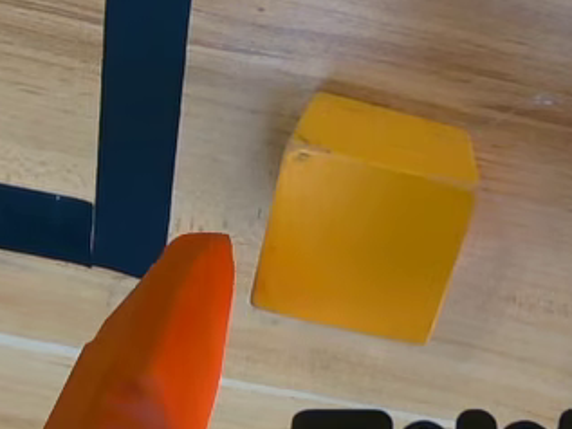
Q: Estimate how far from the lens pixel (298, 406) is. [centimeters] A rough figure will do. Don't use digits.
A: Twenty-one centimetres.
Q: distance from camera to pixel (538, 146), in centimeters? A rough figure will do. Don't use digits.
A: Seventeen centimetres.
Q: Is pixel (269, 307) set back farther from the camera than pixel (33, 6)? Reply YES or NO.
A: NO.
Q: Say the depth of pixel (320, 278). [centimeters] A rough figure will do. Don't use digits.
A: Fifteen centimetres.
